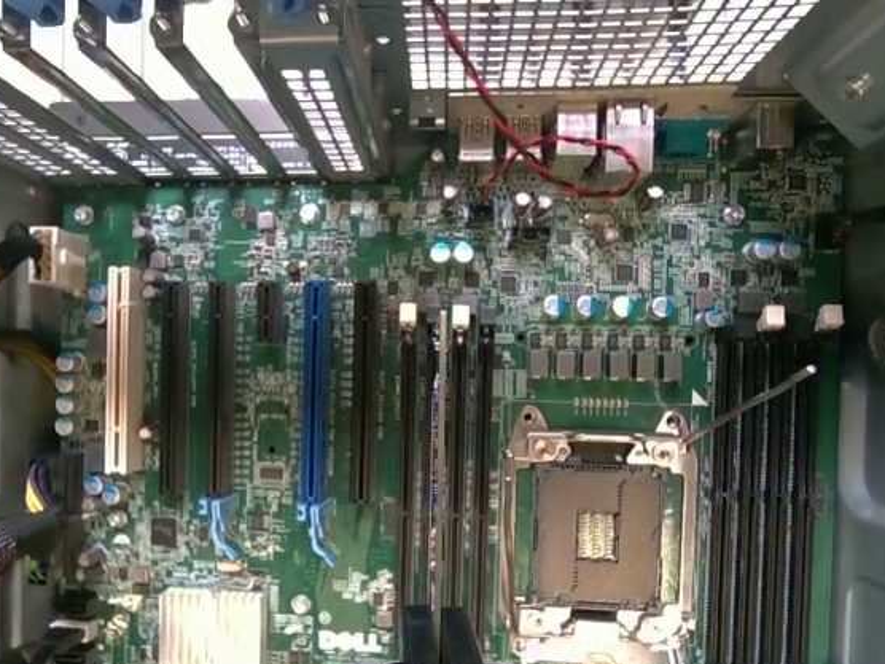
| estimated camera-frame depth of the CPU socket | 25.4 cm |
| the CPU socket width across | 7.8 cm |
